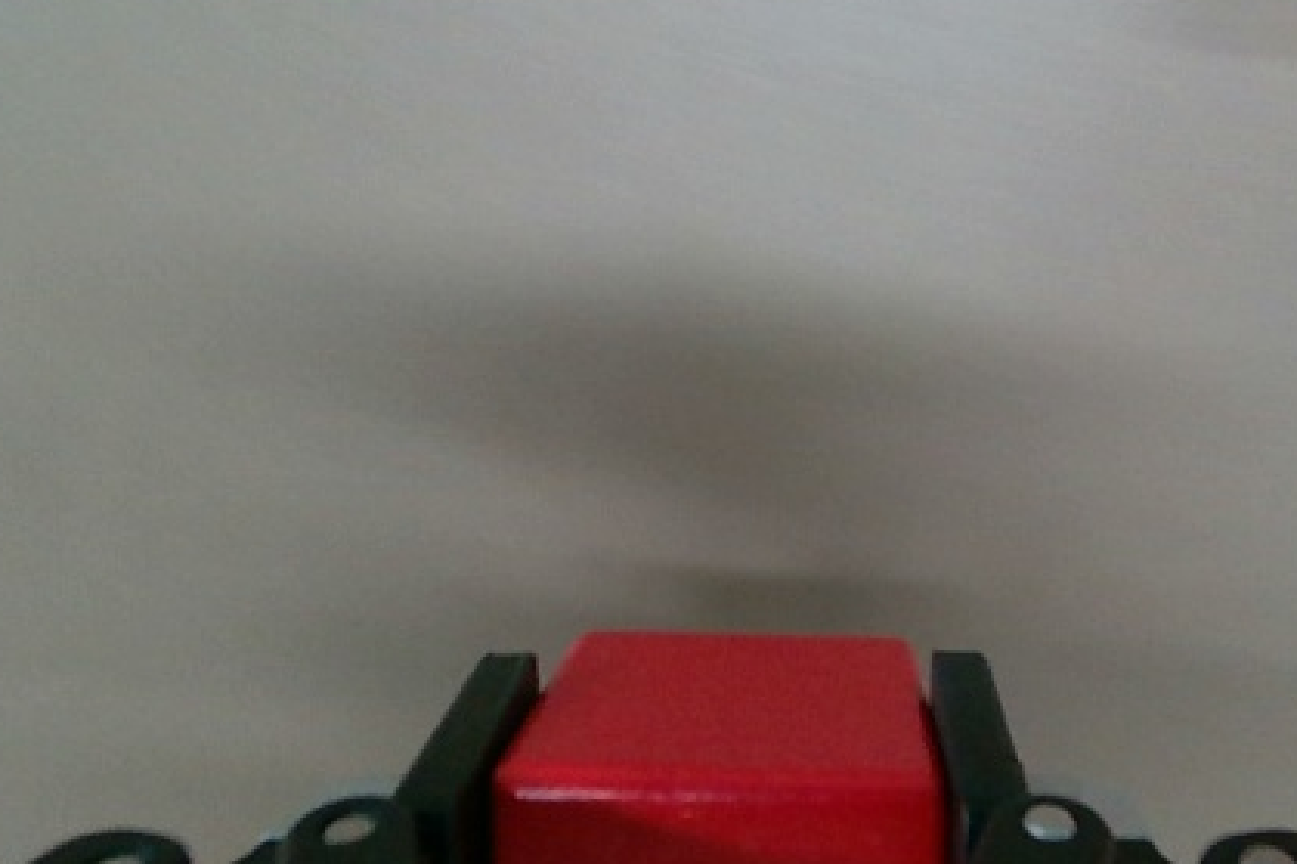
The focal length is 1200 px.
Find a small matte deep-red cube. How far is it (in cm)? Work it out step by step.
Position in the image: (707, 809)
Edges: (493, 812), (948, 812)
Apparent span = 948 - 493 = 455 px
True span ~ 4.7 cm
Distance from the camera = focal length * true span / apparent span = 1200 * 4.7 / 455 = 12.4 cm
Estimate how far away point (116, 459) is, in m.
0.232
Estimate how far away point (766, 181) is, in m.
0.228
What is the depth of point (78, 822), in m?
0.241
